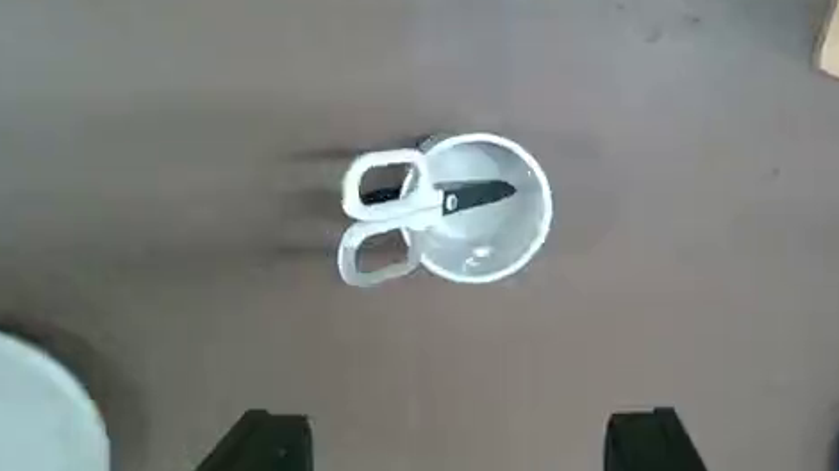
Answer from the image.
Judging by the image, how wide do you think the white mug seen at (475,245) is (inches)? roughly 3.6 in
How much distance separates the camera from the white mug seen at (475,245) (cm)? roughly 48.3 cm
